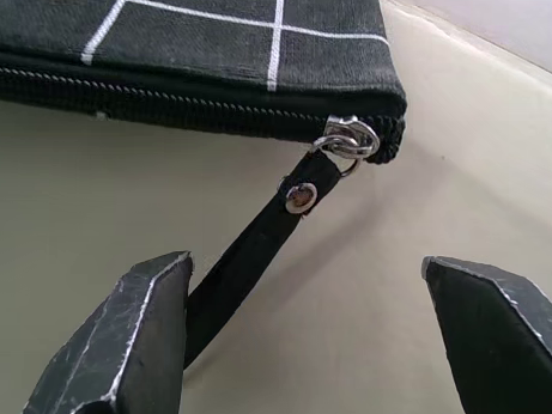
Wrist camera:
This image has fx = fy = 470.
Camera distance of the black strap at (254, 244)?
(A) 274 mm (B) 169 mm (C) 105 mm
(C)
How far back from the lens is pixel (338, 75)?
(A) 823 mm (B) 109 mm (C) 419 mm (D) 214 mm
(B)
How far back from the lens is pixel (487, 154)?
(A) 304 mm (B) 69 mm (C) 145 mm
(C)
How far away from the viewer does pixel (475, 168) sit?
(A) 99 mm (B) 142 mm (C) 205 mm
(B)
